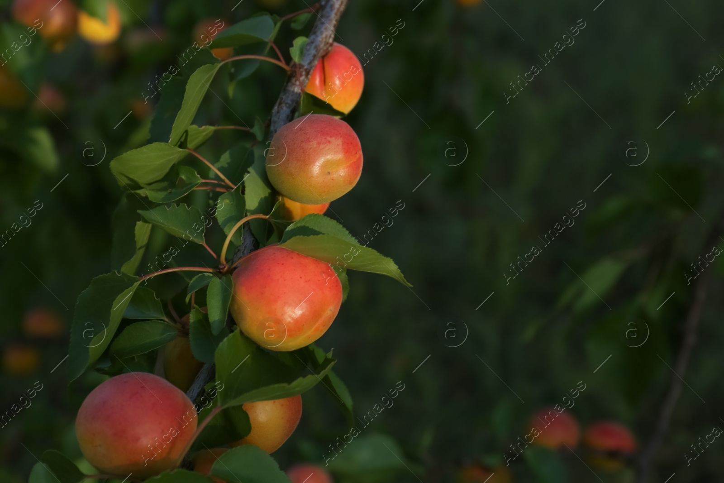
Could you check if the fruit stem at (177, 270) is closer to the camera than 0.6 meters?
Yes

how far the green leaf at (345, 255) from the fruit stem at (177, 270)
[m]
0.076 meters

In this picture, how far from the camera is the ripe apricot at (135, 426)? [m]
0.348 meters

